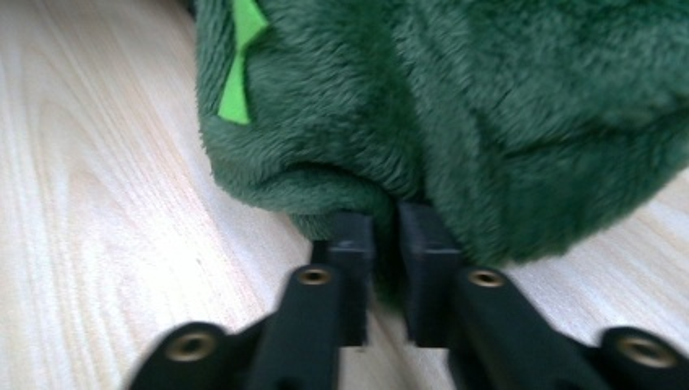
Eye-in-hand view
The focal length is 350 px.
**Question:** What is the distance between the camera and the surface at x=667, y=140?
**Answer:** That's 2.6 inches.

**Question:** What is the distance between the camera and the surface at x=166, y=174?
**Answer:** That's 5.3 inches.

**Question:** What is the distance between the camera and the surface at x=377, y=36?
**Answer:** That's 3.2 inches.

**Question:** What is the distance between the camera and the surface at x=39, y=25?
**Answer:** That's 6.9 inches.

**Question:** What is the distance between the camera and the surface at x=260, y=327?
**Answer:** That's 2.5 inches.

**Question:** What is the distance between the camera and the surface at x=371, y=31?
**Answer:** That's 3.1 inches.

